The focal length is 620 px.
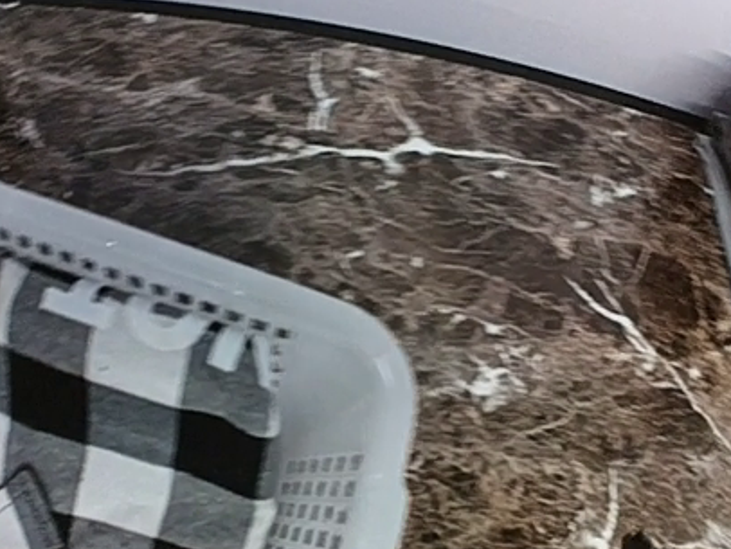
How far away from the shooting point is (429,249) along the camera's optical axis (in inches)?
14.64

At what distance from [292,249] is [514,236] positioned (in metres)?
0.142

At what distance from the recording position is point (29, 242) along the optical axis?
22.5 centimetres

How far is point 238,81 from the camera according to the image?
1.286 ft

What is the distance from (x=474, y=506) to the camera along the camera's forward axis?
0.314 meters

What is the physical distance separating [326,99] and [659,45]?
0.924 feet

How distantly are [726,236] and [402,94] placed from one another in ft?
0.908

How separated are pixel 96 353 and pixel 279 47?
0.900ft

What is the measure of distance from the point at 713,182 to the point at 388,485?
0.399 meters

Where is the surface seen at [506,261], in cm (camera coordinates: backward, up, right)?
(-38.0, 0.8, 8.8)

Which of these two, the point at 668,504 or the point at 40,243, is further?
the point at 668,504

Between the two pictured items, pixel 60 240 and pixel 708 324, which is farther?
pixel 708 324

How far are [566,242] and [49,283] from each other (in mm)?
313

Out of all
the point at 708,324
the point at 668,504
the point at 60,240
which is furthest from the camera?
the point at 708,324

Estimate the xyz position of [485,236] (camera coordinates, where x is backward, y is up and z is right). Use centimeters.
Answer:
(-38.5, 2.4, 7.5)

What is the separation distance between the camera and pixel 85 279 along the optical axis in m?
0.226

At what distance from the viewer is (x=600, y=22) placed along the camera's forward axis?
43.2cm

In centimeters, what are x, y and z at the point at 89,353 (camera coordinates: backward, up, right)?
(-21.8, -3.1, -10.5)

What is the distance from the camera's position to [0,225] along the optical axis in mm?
221

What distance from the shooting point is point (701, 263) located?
1.382 ft

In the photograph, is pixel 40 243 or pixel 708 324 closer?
pixel 40 243

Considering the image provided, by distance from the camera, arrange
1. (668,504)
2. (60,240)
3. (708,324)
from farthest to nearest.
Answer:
(708,324) → (668,504) → (60,240)

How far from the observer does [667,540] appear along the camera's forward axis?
328 millimetres
